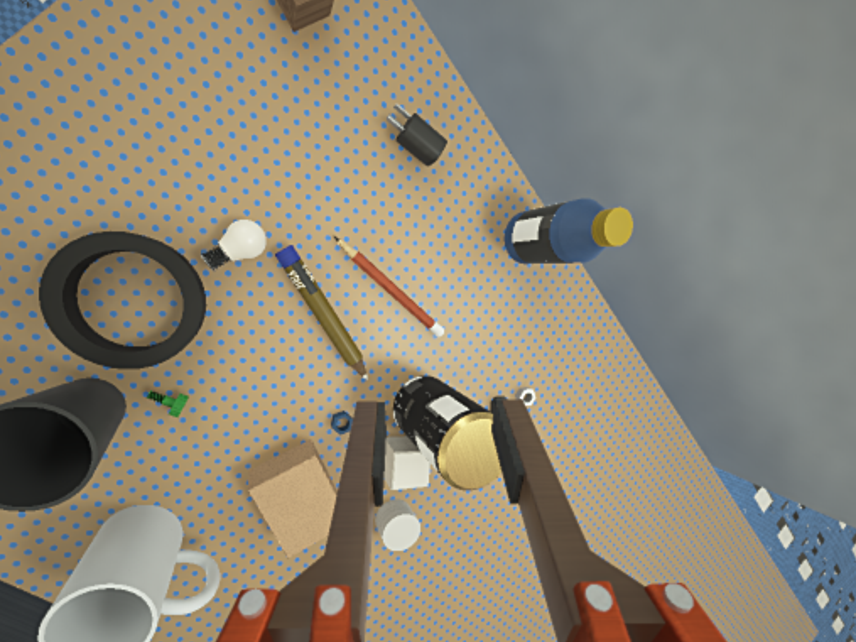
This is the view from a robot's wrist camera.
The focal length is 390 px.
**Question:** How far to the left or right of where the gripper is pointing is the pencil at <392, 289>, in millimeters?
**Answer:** left 23

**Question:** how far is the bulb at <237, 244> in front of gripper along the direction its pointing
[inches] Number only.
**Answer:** 8.1

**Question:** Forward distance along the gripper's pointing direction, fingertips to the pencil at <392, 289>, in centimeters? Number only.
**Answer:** 24.9

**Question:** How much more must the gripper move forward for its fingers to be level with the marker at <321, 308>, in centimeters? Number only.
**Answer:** 21.5

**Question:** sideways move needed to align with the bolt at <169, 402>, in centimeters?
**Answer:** left 20.6

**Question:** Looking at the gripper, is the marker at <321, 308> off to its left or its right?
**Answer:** left

